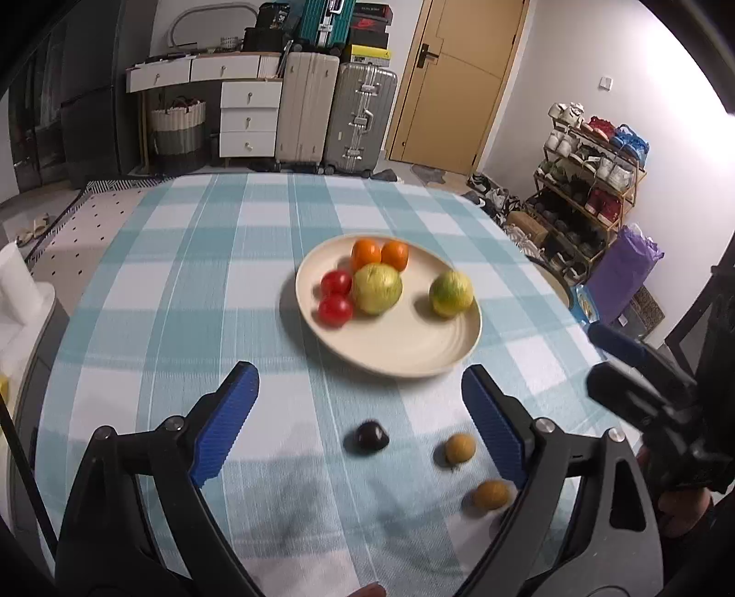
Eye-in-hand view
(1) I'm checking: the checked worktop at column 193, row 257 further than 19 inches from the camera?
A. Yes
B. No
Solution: B
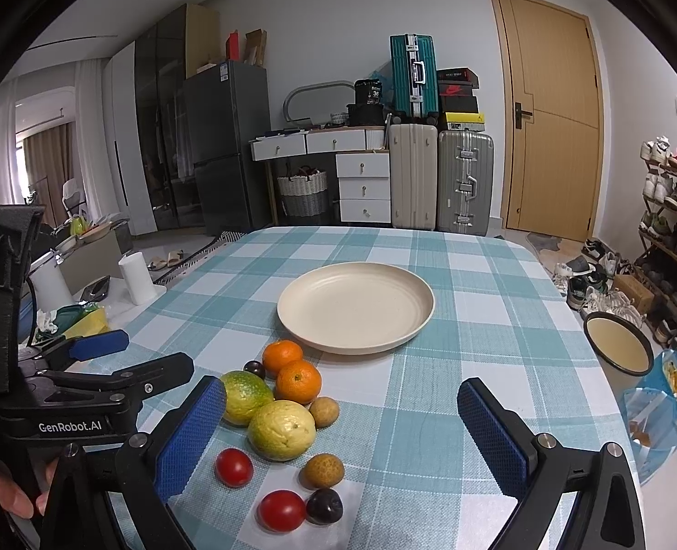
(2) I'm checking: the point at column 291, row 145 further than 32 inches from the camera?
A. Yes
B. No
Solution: A
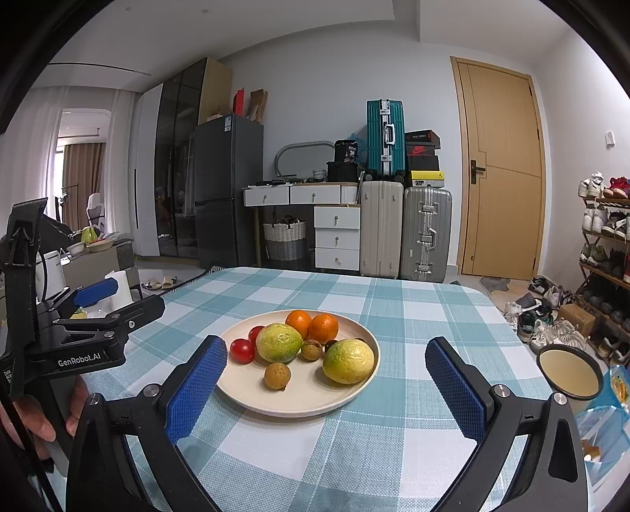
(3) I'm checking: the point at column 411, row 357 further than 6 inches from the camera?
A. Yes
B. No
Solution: A
